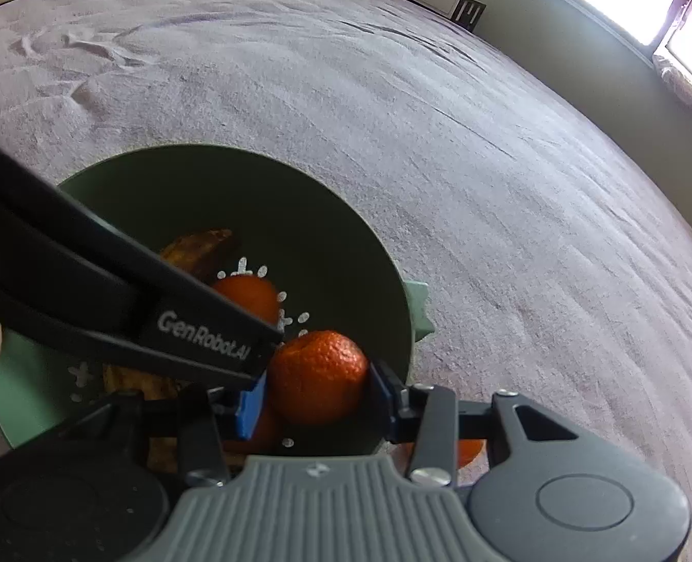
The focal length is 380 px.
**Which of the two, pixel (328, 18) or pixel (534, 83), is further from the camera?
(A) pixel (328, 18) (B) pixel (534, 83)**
B

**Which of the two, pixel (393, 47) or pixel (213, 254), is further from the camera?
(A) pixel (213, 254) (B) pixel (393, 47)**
B

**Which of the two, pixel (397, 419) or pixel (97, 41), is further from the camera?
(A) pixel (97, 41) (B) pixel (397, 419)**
A

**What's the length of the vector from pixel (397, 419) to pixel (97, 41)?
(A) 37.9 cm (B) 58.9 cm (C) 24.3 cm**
B

